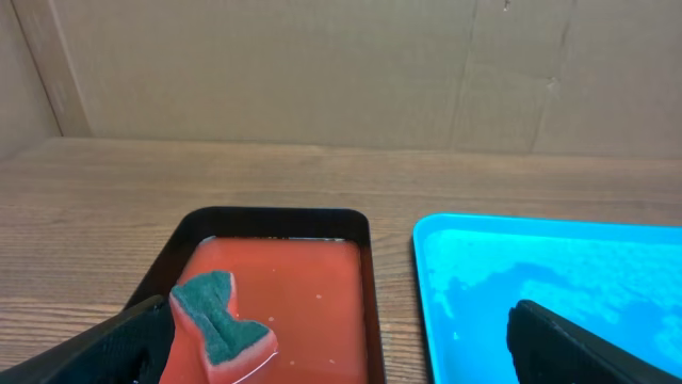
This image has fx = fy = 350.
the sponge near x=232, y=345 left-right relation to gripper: left
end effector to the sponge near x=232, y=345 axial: 3.7 in
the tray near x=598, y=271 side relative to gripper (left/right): right
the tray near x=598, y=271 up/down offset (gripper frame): 6.0 in down
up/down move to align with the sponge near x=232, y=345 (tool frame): 4.9 in down
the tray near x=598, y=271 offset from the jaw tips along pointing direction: 8.2 in
